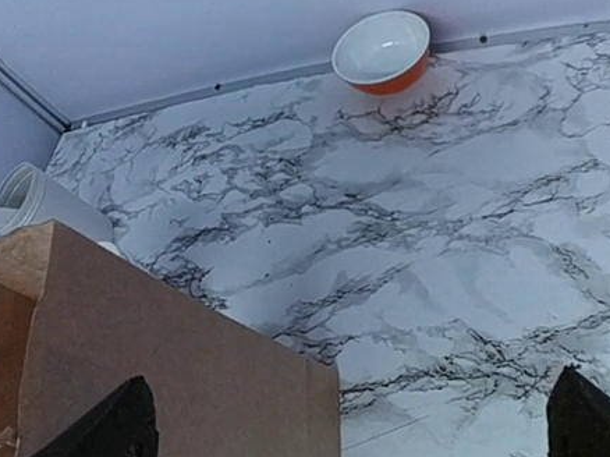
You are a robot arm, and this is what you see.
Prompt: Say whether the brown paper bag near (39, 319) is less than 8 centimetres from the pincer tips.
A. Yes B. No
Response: B

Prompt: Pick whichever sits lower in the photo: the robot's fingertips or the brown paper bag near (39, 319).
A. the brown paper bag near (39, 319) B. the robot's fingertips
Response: B

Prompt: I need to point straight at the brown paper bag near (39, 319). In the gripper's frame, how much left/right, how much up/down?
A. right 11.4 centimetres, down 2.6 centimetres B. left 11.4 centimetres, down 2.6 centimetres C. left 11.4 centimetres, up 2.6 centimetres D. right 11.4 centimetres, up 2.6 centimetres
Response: B

